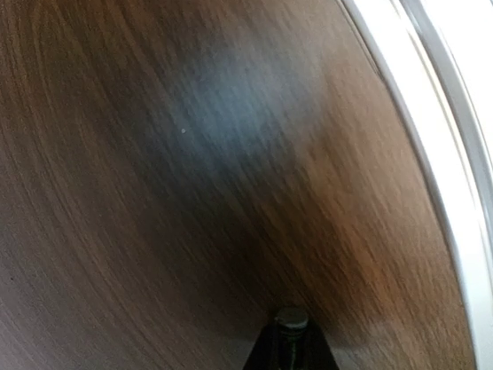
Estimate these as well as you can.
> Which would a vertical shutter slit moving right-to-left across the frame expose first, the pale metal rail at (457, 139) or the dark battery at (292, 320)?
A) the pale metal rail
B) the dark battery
A
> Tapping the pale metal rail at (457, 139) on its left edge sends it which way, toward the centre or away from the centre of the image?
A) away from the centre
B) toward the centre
A
